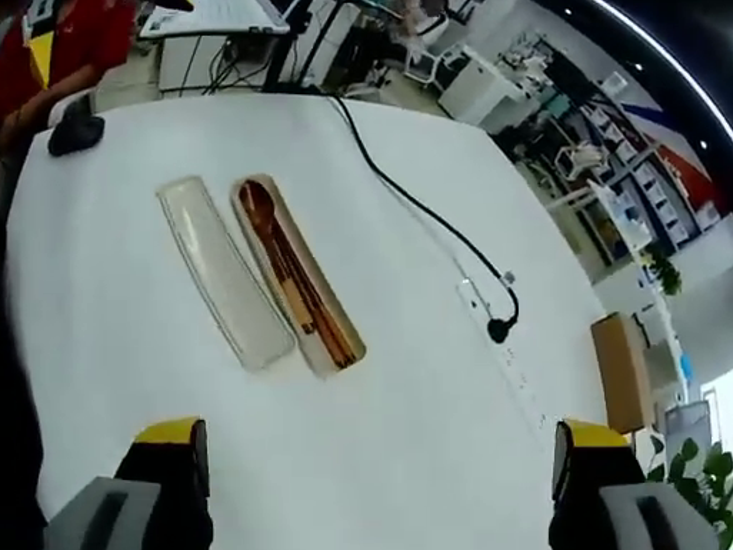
Say whether the spot at pixel x=607, y=155 sits closer to the lens than the spot at pixel x=487, y=387 does. -> No.
Say whether the spot at pixel x=523, y=110 sits closer to the lens than the spot at pixel x=227, y=270 does. -> No.
Say whether the spot at pixel x=292, y=437 sits closer to the lens than the spot at pixel x=172, y=445 does. -> No.
The spot at pixel x=309, y=400 is how far from the camera? -> I'd estimate 254 millimeters.
What's the 3D distance the spot at pixel x=607, y=155 to the spot at pixel x=292, y=437? -> ~5049 millimeters
How far would I have to move to get from the spot at pixel x=172, y=445 to the spot at pixel x=487, y=387 in a straight line? -> Looks like 370 millimeters.
